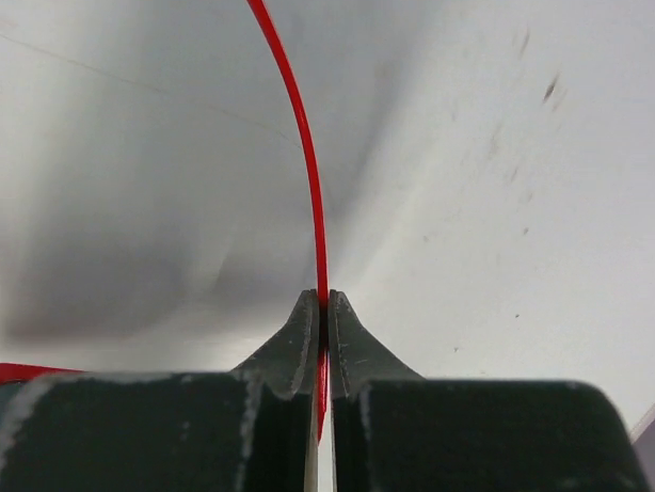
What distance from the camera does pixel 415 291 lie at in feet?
0.650

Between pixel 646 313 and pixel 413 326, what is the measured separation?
5.22 inches

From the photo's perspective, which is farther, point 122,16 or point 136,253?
point 136,253

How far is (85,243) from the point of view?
168 mm

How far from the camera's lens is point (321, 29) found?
153 millimetres

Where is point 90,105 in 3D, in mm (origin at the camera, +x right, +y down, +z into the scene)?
(-86, -51, 151)

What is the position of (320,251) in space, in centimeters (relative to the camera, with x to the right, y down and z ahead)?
(-0.3, 0.2, 17.8)

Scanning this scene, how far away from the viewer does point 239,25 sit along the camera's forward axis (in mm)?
148

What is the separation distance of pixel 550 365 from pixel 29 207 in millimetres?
261

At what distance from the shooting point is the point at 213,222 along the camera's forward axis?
17.2 cm

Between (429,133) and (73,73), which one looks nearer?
(73,73)

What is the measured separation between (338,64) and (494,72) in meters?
0.063

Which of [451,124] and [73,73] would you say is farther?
[451,124]

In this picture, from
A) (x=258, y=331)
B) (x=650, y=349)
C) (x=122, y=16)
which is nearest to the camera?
(x=122, y=16)

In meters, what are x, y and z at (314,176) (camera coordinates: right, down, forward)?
(-0.005, -0.028, 0.171)

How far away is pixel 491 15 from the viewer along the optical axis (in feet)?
0.521

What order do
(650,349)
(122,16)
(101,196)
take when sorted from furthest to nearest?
(650,349)
(101,196)
(122,16)

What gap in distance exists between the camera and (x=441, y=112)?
0.169 metres

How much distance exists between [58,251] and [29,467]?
0.164 metres

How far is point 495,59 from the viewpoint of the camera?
0.541 feet

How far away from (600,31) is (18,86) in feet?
0.725

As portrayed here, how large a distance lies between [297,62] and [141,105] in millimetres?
60

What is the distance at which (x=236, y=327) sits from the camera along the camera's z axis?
0.191m
